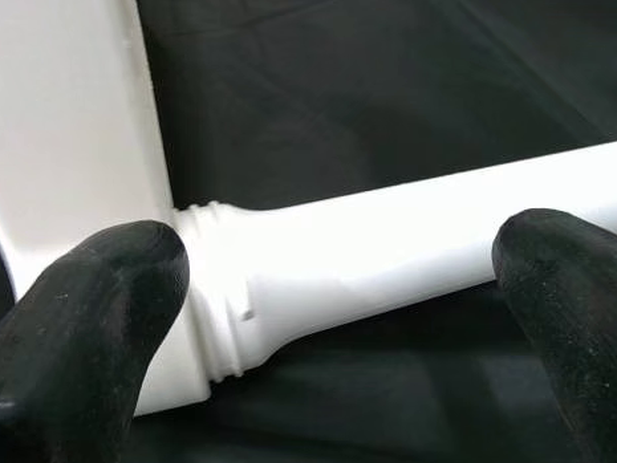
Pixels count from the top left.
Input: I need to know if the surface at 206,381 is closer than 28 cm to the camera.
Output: Yes.
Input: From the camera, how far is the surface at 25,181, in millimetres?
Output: Roughly 104 mm.
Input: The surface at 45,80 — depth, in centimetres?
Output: Roughly 9.2 cm.
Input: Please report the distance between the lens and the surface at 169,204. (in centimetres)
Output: Roughly 12.1 cm.
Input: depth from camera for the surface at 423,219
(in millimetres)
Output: Roughly 153 mm.
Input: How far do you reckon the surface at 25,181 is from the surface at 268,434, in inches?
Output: Roughly 3.4 in.
